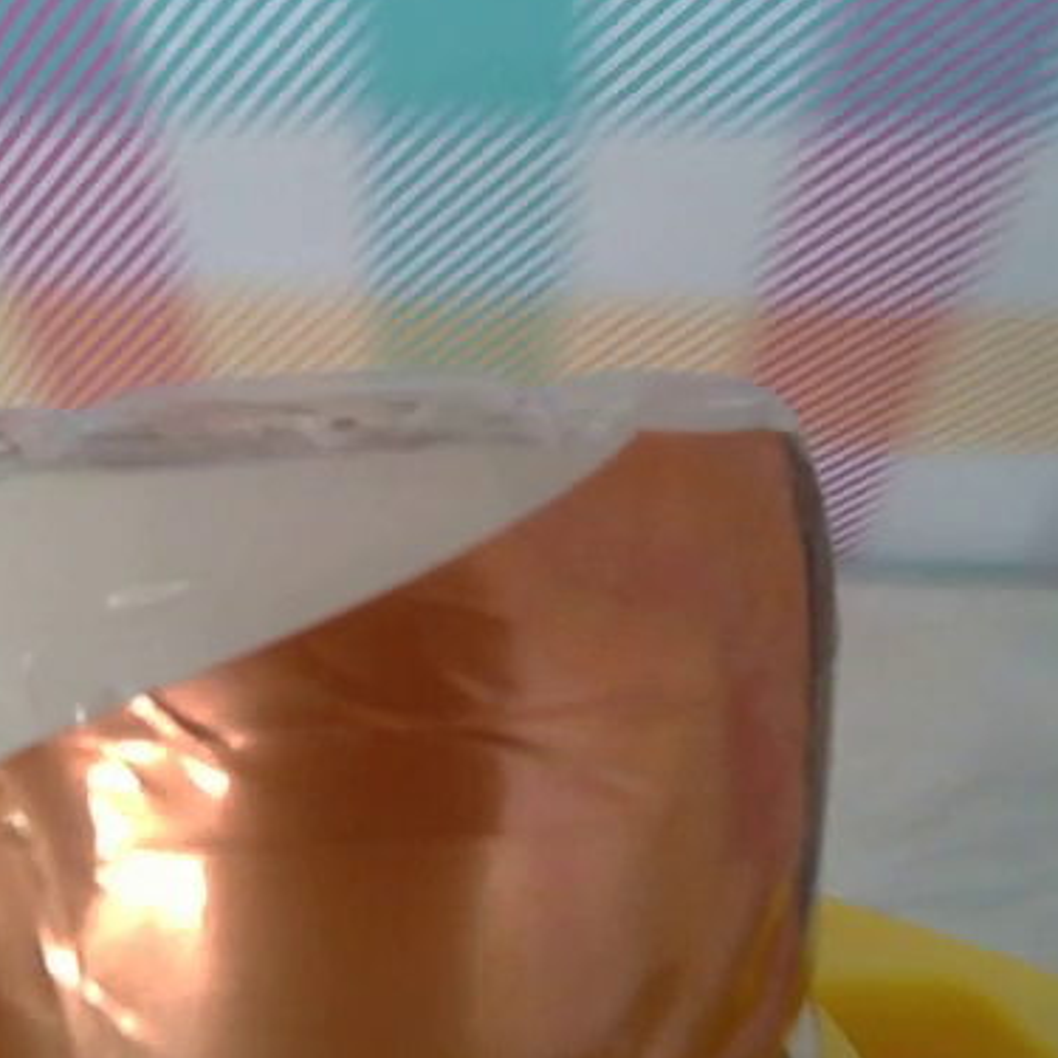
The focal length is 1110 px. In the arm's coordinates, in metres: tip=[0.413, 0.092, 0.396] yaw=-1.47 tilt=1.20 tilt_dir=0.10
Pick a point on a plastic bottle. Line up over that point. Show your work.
Plastic bottle: pixel (393, 782)
Where the gripper would land: (396, 921)
Offset right in the image: about 0.000 m
Offset up in the image: about -0.008 m (measured in the arm's xy plane; from this camera angle, the point appears above the landing spot)
Image right, in the arm's axes = (cos(yaw), sin(yaw)) = (cos(-1.47), sin(-1.47)) = (0.101, -0.995)
Image up, in the arm's axes = (-sin(yaw), cos(yaw)) = (0.995, 0.101)
Move = offset right * image right + offset up * image up = 0.000 * (0.101, -0.995) + (-0.008) * (0.995, 0.101) = (-0.008, -0.001) m
Target = tip + move = (0.413, 0.092) + (-0.008, -0.001) = (0.405, 0.091) m
Distance to move = sqrt((-0.008)^2 + (-0.001)^2) = 0.008 m
Already lined up (within 0.02 m)? 0.008 < 0.02, so yes
